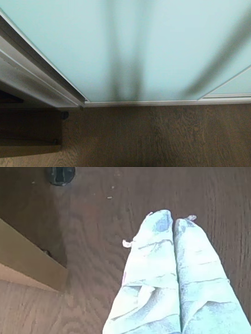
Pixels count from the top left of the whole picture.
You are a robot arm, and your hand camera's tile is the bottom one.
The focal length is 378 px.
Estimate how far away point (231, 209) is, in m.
0.731
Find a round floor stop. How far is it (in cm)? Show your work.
Pixel: (59, 171)
Opposite edges: (45, 171), (75, 171)
Size in pixels = 75 - 45 = 30 px
Real size: about 6.1 cm
Depth = focal length * real size / size in pixels = 378 * 6.1 / 30 = 76.9 cm
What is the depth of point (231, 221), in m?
0.725
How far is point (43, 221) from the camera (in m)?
0.743
